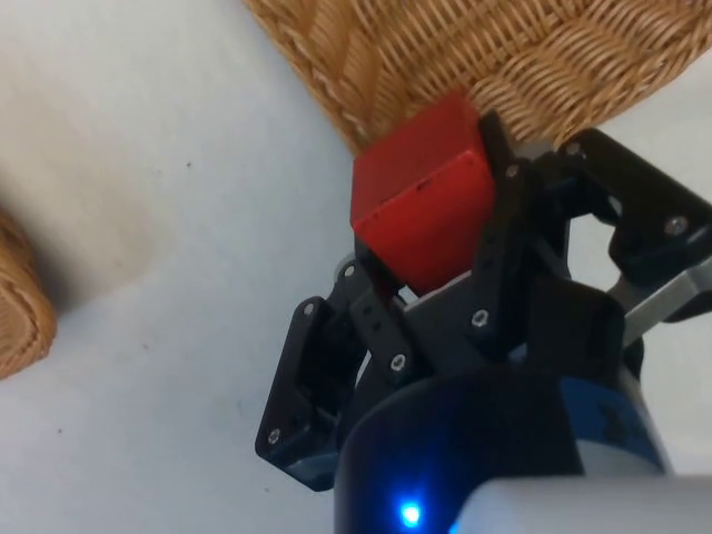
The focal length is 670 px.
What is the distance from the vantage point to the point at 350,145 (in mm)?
312

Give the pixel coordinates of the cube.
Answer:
(423,200)

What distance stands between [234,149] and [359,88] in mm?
97

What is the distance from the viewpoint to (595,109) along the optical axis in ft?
1.046

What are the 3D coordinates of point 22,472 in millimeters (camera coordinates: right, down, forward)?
(-266, 153, 541)

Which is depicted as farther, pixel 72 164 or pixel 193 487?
pixel 193 487

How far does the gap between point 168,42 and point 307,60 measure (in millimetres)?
97

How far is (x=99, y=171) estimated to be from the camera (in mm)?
389

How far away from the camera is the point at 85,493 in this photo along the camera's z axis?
0.558 m

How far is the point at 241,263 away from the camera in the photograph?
428 mm

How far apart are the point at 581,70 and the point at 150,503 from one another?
468 mm

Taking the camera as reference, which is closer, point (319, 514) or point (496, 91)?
point (496, 91)

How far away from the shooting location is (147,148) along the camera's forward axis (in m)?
0.382

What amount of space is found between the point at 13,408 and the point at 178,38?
0.310 metres

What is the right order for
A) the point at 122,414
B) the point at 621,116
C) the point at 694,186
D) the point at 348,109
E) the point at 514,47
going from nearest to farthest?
the point at 348,109 → the point at 514,47 → the point at 621,116 → the point at 694,186 → the point at 122,414

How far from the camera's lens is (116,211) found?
0.404 m

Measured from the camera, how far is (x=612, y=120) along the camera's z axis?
378 mm

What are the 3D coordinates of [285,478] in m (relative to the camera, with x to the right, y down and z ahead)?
(-0.060, 0.164, 0.555)
